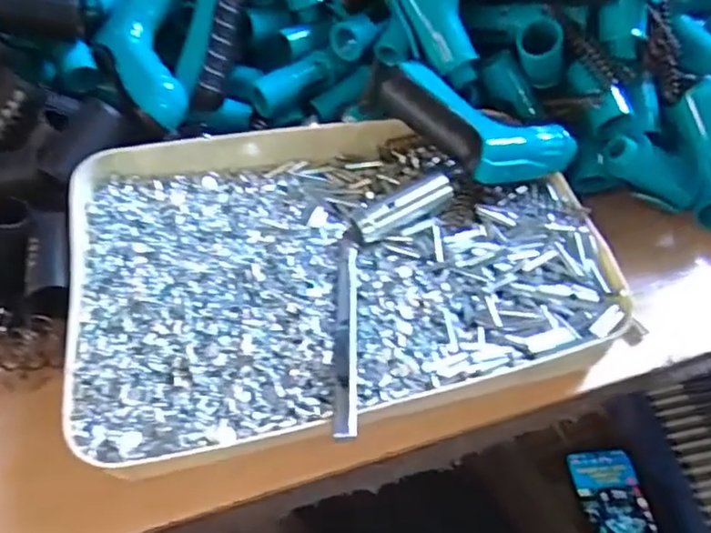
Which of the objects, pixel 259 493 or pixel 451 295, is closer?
pixel 259 493

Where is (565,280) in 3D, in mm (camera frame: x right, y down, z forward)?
(132, 9, 379)

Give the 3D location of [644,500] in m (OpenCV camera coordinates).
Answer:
(0.307, 0.249, 0.640)

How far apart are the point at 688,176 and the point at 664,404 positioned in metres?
0.30

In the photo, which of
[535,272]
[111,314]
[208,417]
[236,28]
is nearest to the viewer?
[208,417]

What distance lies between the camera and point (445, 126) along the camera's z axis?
0.41 m

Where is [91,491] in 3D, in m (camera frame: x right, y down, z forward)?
(-0.146, 0.124, 0.333)

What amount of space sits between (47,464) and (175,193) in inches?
7.59

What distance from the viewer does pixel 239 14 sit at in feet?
1.55

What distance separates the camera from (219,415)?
312 millimetres

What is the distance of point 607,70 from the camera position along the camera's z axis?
428mm

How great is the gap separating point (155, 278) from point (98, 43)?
8.82 inches

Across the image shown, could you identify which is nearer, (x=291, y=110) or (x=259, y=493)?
(x=259, y=493)

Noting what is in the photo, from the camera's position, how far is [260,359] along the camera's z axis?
32.8 centimetres

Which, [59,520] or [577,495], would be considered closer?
[59,520]

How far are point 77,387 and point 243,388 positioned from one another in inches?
3.45

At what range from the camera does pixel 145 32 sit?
47.4 centimetres

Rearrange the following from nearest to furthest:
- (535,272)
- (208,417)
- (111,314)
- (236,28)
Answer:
(208,417) < (111,314) < (535,272) < (236,28)

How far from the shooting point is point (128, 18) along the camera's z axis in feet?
1.55

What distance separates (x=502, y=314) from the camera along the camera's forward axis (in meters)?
0.36

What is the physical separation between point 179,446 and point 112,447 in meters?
0.03

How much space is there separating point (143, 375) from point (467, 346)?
0.18m

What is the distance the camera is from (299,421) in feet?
1.03
